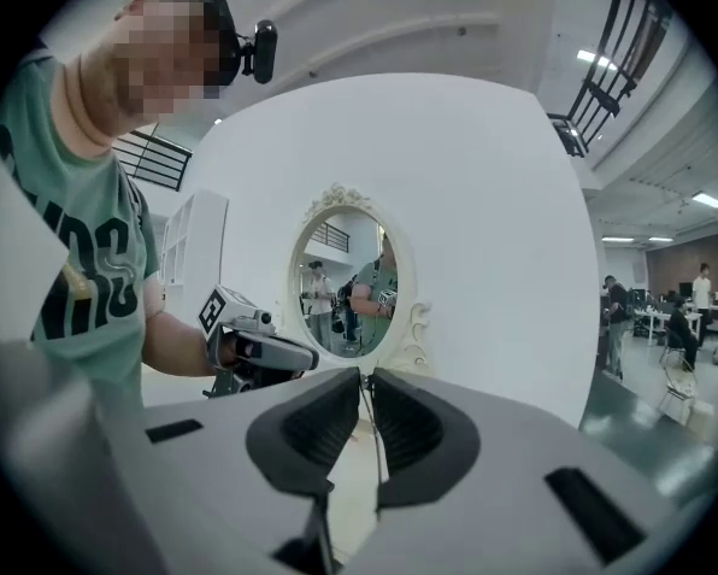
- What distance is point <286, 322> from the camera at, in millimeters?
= 736
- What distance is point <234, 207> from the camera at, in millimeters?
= 1037
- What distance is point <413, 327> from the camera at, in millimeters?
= 522
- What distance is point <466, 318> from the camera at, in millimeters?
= 468
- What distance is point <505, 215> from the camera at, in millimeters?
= 430
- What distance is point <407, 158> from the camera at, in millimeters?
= 547
